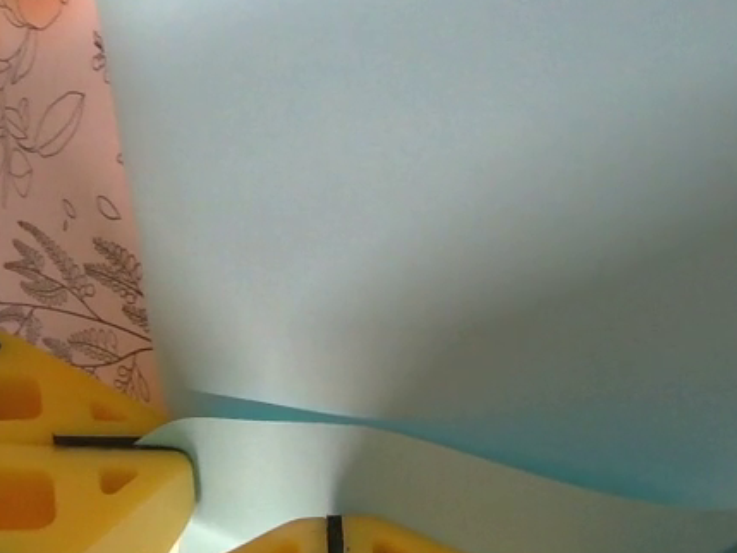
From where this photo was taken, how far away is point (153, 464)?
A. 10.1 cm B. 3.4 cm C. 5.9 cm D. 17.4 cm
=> A
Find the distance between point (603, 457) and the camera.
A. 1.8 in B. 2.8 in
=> B
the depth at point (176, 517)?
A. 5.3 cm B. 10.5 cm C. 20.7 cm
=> B
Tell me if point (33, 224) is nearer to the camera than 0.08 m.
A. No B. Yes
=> A
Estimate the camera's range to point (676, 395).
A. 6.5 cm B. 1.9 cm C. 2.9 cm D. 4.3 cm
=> A
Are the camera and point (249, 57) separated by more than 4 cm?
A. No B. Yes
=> B
